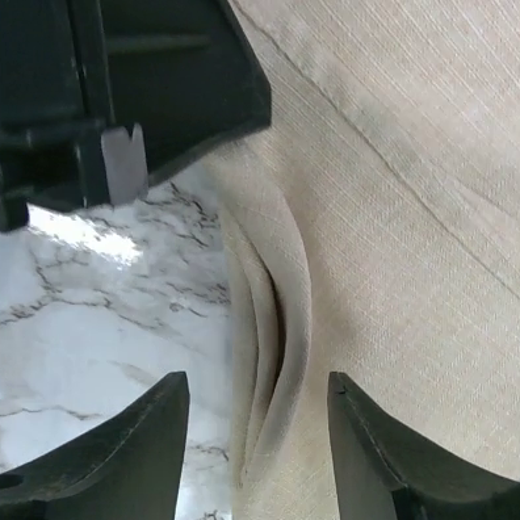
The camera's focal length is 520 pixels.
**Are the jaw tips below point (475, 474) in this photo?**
nope

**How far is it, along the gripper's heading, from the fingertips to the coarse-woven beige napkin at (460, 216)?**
~6.3 cm

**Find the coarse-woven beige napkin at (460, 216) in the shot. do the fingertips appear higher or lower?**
lower

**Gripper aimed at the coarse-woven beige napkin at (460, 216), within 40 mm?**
nope

